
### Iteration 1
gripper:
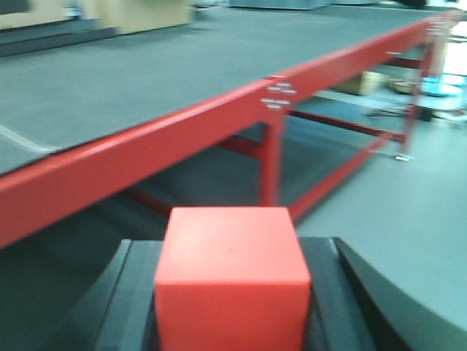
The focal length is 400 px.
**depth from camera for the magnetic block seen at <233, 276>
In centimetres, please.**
9.0 cm

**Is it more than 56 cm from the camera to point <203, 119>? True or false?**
True

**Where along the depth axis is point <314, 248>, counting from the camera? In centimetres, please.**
10.9 cm

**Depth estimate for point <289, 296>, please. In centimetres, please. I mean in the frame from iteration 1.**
9.4 cm


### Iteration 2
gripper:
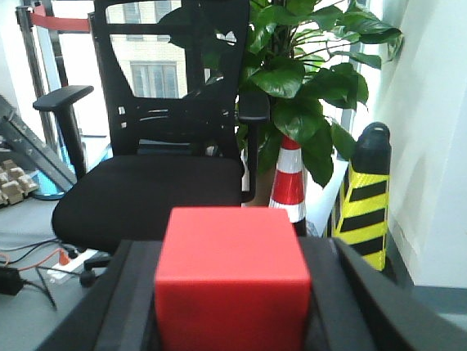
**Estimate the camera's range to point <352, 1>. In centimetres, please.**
157.1 cm


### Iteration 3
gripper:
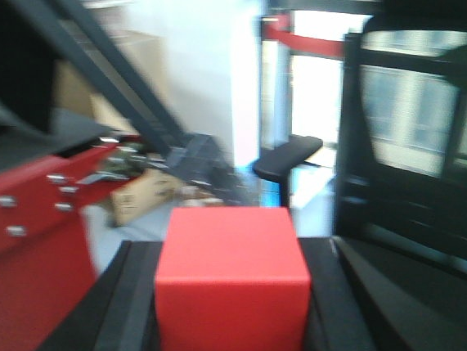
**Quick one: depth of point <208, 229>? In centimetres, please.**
10.3 cm

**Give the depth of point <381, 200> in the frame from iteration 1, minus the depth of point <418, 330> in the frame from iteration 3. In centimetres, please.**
197.3 cm

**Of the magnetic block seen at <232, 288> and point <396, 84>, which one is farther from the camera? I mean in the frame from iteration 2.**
Point <396, 84>

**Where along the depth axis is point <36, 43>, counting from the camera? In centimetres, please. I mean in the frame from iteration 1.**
125.6 cm

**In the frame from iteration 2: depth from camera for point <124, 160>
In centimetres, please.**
141.7 cm

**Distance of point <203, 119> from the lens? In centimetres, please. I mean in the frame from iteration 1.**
86.7 cm

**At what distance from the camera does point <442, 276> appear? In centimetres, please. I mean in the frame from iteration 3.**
95.6 cm

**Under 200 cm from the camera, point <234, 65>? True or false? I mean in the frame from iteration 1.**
True

